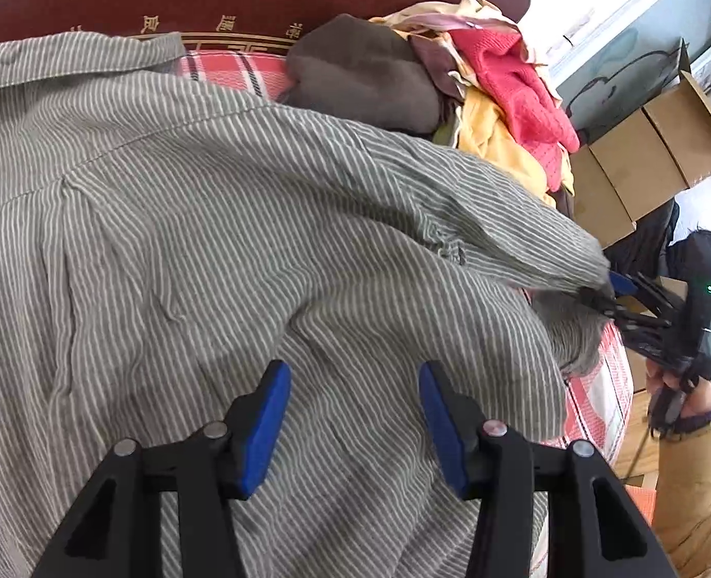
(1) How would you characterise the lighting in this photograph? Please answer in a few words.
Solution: Bright and fairly even
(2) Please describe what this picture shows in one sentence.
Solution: A grey and white striped garment lies spread over a red and white patterned cloth, with black and blue gripper jaws in the foreground, a hand holding another gripping device at the right, and a pile of fabrics and cardboard boxes behind.
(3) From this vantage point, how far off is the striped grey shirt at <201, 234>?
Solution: 0.140 metres
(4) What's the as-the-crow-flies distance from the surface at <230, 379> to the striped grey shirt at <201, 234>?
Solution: 0.070 metres
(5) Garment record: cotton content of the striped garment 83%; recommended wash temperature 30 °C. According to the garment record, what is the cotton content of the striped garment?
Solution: The cotton content of the striped garment is 83%.
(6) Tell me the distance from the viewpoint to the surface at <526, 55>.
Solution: 0.211 metres
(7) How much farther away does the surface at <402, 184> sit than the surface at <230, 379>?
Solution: 0.030 metres
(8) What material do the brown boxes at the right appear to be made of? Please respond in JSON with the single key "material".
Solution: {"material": "cardboard"}
